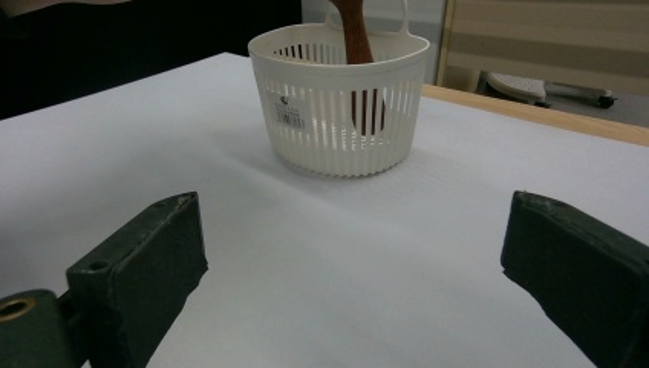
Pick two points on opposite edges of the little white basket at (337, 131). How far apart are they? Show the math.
Real size ≈ 14.2 cm
Edge pixels: (261, 108), (424, 70)
Size in pixels = √((424 − 261)² + (108 − 70)²) = 167 px
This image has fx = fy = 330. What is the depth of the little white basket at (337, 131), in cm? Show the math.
Distance = focal length × real size ÷ size in pixels = 330 × 14.2 ÷ 167 = 28.1 cm
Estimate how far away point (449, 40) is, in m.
1.365
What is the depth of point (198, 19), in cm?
103.2
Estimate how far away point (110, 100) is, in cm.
48.4
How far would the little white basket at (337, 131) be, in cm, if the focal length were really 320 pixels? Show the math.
Distance = focal length × real size ÷ size in pixels = 320 × 14.2 ÷ 167 = 27.2 cm
